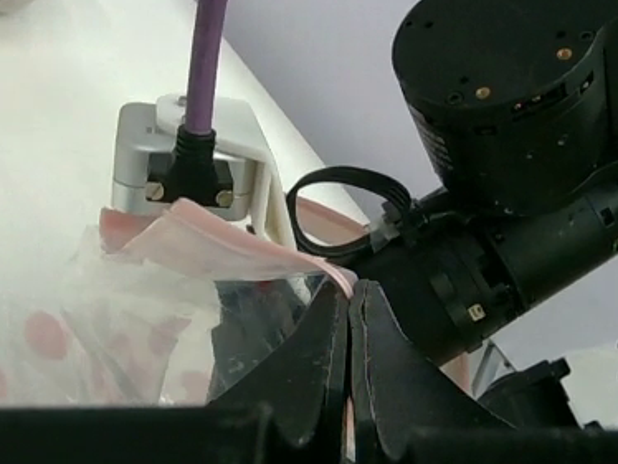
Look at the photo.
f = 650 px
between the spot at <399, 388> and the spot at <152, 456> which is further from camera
spot at <399, 388>
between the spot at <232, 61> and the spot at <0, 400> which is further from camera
spot at <232, 61>
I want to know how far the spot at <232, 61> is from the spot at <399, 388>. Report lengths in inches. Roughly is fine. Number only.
27
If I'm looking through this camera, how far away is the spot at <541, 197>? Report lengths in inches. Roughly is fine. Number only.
7
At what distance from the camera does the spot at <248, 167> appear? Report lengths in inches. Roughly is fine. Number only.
8
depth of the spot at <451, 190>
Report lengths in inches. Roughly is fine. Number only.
8
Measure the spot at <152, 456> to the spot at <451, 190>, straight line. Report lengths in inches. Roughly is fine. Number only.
7
